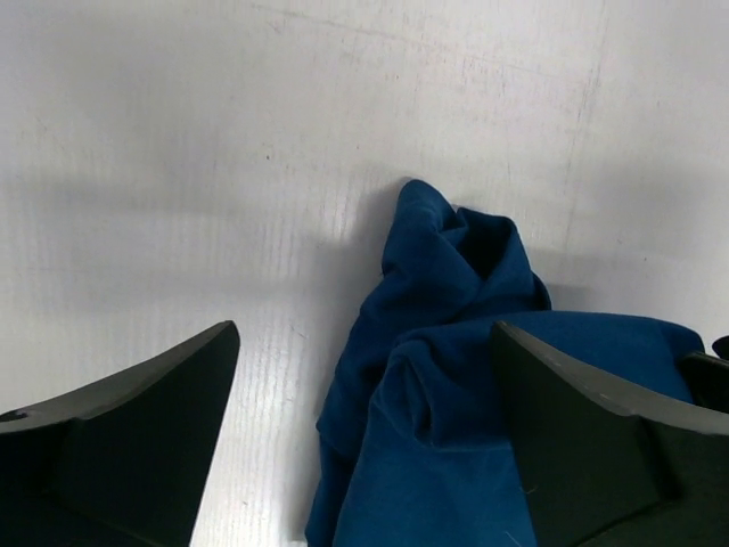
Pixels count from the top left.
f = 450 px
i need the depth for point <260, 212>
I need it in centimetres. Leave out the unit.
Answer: 19.2
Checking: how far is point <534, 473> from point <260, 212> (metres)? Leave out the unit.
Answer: 0.142
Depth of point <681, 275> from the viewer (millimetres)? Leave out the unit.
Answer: 264
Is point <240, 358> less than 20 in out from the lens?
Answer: yes
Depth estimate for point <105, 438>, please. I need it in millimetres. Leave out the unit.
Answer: 77
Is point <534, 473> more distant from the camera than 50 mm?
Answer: yes
